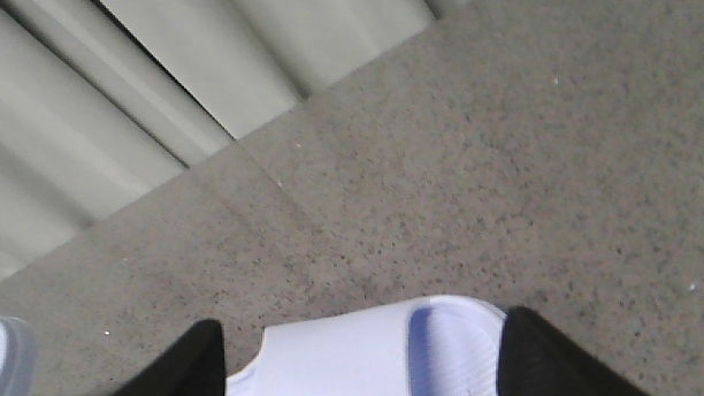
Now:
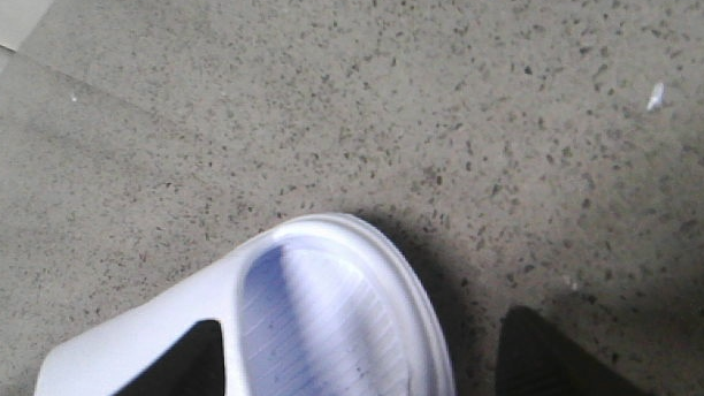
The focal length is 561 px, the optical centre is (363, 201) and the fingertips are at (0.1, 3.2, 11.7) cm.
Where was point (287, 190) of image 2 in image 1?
[434, 281]
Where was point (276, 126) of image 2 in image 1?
[436, 240]
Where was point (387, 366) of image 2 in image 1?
[490, 390]
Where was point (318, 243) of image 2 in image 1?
[461, 311]
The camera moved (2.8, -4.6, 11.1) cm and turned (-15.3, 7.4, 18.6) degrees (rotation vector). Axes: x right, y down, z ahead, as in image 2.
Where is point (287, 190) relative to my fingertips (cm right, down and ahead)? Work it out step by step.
In image 1: (434, 281)
Lens distortion: small
Corrected for the turn = (434, 281) rotated by (15.3, -7.4, -18.6) degrees = (359, 118)
Shift in x = 359 - 287 = 72 px
Pixels from centre = 359 - 363 = -4 px
Depth = (focal length * move right - pixels from centre * move ahead) / shift = (561 * 2.8 - (-4) * 11.1) / 72 = (1570.8 - (-44.4)) / 72 = 1615.2 / 72 = 22.4 cm
Right of the camera = (x - centre x) * depth / focal length = (287 - 363) * 22.4 / 561 = -3.0 cm
Down from the camera = (y - centre y) * depth / focal length = (190 - 201) * 22.4 / 561 = -0.4 cm
From the fingertips = (right, down, depth) - fingertips = (-3.0, -0.4, 22.4) - (0.1, 3.2, 11.7) = (-3.1, -3.6, 10.7) cm
If I closed now, would that point be between the fingertips? no
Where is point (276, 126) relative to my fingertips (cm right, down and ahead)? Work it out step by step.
In image 1: (436, 240)
Lens distortion: small
Corrected for the turn = (436, 240) rotated by (15.3, -7.4, -18.6) degrees = (349, 77)
Shift in x = 349 - 276 = 73 px
Pixels from centre = 349 - 363 = -14 px
Depth = (focal length * move right - pixels from centre * move ahead) / shift = (561 * 2.8 - (-14) * 11.1) / 73 = (1570.8 - (-155.4)) / 73 = 1726.2 / 73 = 23.6 cm
Right of the camera = (x - centre x) * depth / focal length = (276 - 363) * 23.6 / 561 = -3.7 cm
Down from the camera = (y - centre y) * depth / focal length = (126 - 201) * 23.6 / 561 = -3.2 cm
From the fingertips = (right, down, depth) - fingertips = (-3.7, -3.2, 23.6) - (0.1, 3.2, 11.7) = (-3.8, -6.4, 11.9) cm
If I closed now, would that point be between the fingertips? no
